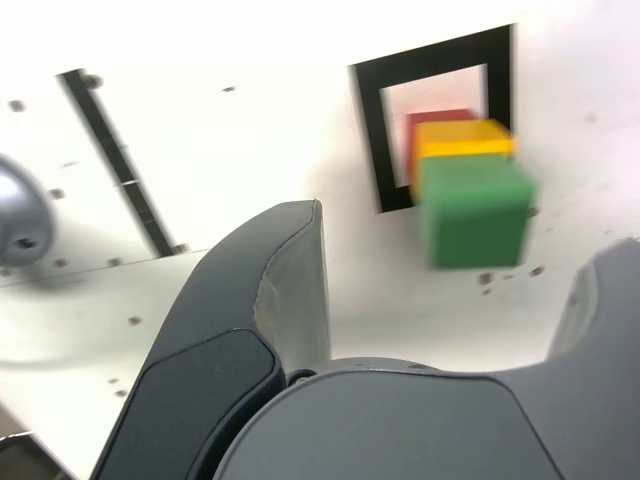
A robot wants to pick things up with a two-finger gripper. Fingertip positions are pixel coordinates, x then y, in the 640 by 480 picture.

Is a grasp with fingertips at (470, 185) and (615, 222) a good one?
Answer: No

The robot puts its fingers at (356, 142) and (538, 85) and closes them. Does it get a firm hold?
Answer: No

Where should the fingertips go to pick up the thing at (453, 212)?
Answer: [[381, 176], [534, 239]]

